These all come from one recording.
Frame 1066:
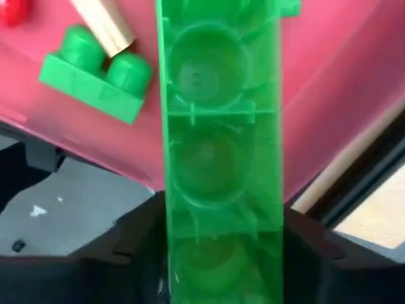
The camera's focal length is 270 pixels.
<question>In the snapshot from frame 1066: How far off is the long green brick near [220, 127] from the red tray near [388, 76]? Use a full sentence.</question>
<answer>Measured in 3D, the distance from the red tray near [388, 76] to the long green brick near [220, 127] is 5.4 inches.</answer>
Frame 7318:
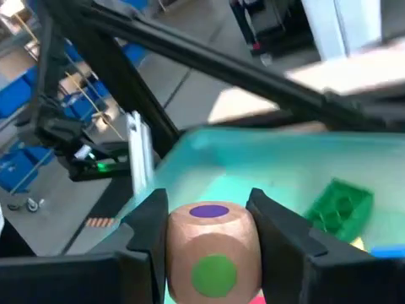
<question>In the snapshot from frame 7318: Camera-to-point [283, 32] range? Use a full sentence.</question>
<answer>The camera is separated from point [283, 32] by 84.9 inches.</answer>
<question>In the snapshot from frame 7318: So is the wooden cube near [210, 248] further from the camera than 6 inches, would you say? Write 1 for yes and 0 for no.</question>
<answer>0</answer>
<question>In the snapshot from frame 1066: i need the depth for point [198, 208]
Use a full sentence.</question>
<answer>Along the camera's viewing axis, point [198, 208] is 3.3 inches out.</answer>
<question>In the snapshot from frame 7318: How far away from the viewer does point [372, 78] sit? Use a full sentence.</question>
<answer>Point [372, 78] appears at a camera distance of 13.3 inches.</answer>
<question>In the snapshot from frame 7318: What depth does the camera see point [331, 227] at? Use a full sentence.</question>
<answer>The range from the camera to point [331, 227] is 7.9 inches.</answer>
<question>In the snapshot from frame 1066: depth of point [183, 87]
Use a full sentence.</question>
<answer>From the look of it, point [183, 87] is 3.6 inches from the camera.</answer>
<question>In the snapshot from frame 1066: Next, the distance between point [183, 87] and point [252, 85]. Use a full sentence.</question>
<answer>The segment joining point [183, 87] and point [252, 85] has a length of 0.9 inches.</answer>
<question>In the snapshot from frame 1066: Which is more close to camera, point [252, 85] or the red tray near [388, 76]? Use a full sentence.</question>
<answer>Of point [252, 85] and the red tray near [388, 76], the lower depth value goes to point [252, 85].</answer>
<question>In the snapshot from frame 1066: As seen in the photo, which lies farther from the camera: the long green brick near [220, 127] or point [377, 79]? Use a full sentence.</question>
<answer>Looking at the long green brick near [220, 127] and point [377, 79], the one further back is point [377, 79].</answer>
